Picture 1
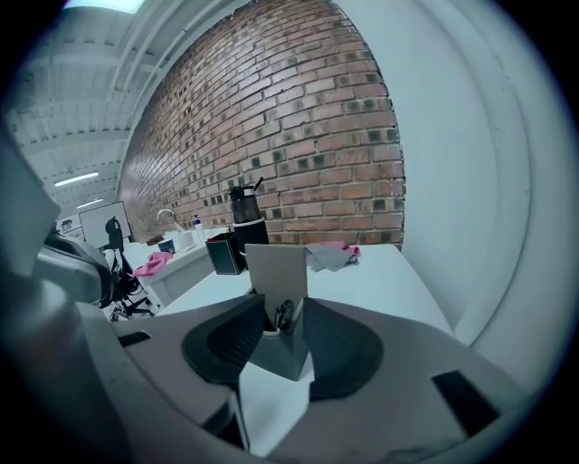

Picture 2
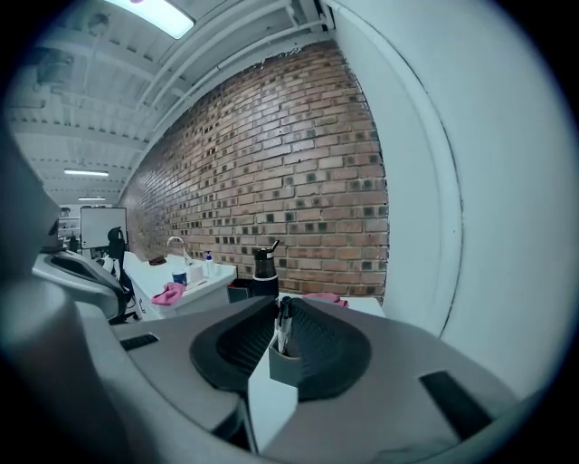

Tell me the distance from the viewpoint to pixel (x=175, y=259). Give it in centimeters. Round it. Somewhere near 108 cm.
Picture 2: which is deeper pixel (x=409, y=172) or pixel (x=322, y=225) The more distant is pixel (x=322, y=225).
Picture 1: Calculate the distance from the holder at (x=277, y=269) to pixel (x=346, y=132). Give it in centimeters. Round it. That's roughly 51 cm.
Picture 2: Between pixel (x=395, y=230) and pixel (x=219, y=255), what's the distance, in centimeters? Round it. Looks like 101 cm.
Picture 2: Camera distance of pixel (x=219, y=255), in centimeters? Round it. Maybe 89 cm.
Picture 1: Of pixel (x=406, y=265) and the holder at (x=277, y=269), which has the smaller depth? It looks like the holder at (x=277, y=269) is nearer.
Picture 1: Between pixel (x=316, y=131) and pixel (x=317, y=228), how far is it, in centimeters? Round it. Approximately 38 cm.
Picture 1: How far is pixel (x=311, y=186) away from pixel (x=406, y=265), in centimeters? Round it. 41 cm
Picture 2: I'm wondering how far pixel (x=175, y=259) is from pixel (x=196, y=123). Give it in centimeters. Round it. roughly 131 cm
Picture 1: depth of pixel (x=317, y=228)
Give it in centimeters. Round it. That's 55 cm.
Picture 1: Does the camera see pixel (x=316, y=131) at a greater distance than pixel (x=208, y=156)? No.
